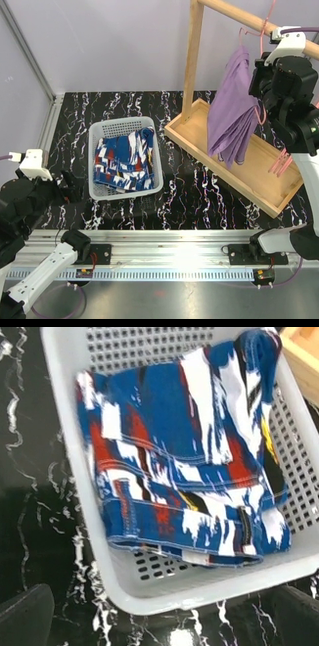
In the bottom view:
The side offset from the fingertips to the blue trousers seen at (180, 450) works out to 10 mm right.
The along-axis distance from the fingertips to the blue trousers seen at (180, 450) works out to 286 mm.
